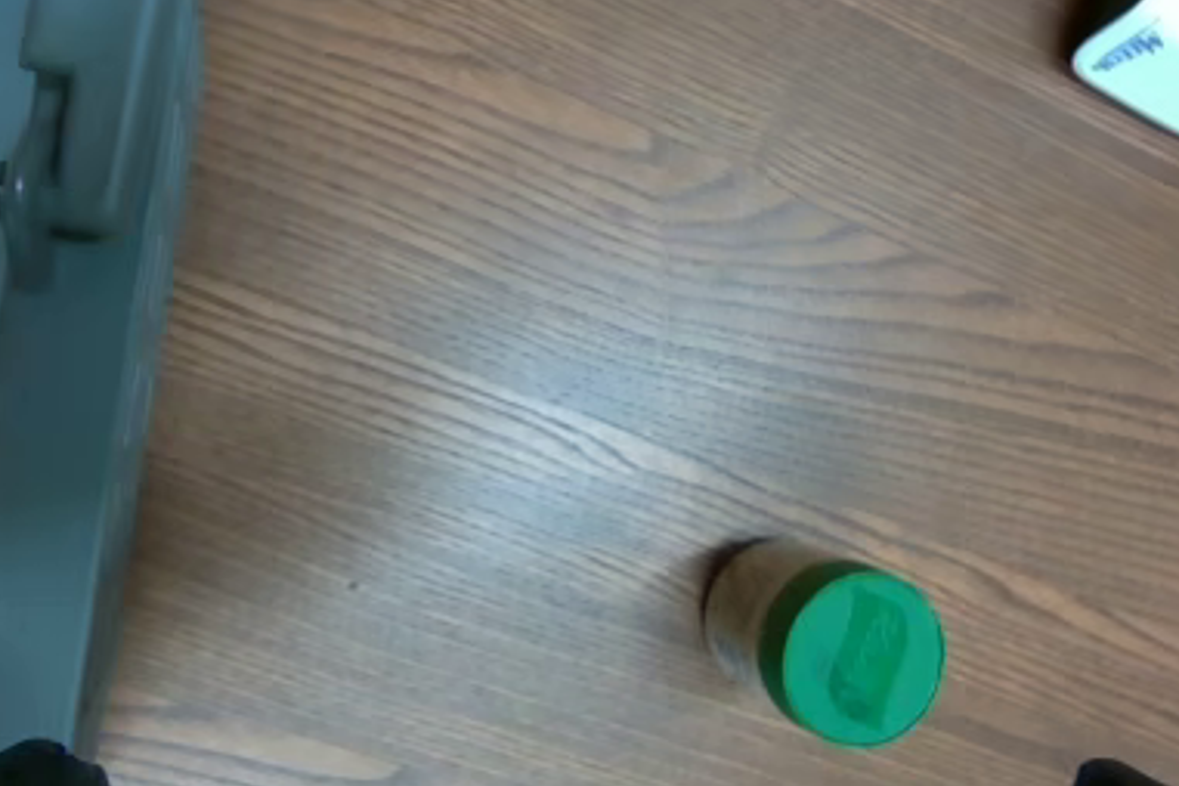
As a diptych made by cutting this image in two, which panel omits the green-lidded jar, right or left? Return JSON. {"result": "left"}
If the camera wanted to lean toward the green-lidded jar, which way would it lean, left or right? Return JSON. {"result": "right"}
